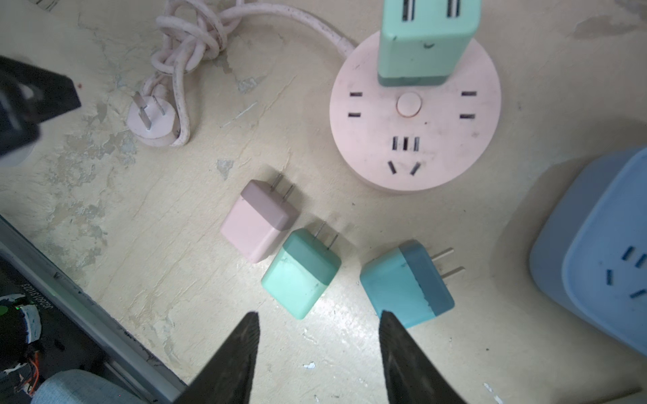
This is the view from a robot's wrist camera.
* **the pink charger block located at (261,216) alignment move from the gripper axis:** 1.6in left; 0.2in up.
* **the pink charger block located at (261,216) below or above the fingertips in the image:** Above.
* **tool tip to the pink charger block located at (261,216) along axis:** 3.1in.
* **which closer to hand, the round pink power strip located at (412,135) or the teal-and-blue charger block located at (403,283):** The teal-and-blue charger block.
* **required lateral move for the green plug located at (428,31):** Right.
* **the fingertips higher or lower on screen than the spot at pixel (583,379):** Higher.
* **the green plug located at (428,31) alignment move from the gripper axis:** 1.9in right; 4.1in up.
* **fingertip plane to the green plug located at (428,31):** 2.1in.
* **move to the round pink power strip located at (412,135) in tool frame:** 2.3in right; 2.3in up; 3.1in forward.
